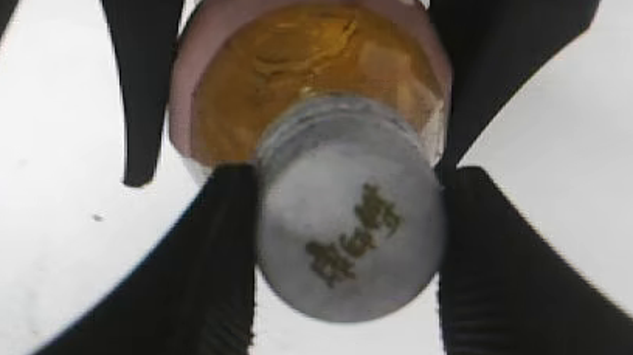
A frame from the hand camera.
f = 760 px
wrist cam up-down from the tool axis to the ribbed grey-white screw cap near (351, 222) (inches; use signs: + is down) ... -0.3
